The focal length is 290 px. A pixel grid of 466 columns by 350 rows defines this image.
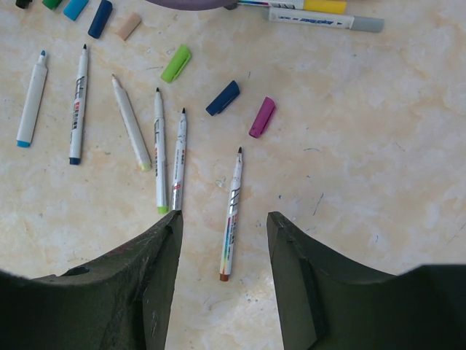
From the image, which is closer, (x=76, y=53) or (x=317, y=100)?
(x=317, y=100)

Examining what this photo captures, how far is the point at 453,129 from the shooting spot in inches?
11.10

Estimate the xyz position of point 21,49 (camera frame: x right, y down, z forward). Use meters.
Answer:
(-0.245, -0.149, 0.327)

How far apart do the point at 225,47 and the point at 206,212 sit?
0.580ft

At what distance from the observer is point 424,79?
28.7 centimetres

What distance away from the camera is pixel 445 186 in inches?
10.99

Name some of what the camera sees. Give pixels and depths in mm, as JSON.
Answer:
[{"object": "pen caps", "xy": [222, 97], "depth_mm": 294}, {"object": "brown-tailed marker", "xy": [231, 211], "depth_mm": 286}, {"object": "light green cap", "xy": [176, 63], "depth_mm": 301}, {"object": "magenta cap", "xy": [262, 117], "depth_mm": 289}, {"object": "beige cap", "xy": [129, 25], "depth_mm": 312}]

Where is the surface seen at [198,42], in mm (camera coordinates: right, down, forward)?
(-38, -147, 310)

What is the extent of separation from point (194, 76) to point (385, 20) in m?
0.209

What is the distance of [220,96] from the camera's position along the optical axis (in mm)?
294

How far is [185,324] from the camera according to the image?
292mm

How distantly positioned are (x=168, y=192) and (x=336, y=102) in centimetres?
19.9

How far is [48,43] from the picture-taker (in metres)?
0.325

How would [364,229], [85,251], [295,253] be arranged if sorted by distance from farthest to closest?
[85,251]
[364,229]
[295,253]

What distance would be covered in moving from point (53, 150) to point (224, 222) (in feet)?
0.685

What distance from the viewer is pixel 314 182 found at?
0.951 feet

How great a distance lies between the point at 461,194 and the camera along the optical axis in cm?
27.7

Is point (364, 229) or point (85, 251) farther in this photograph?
point (85, 251)
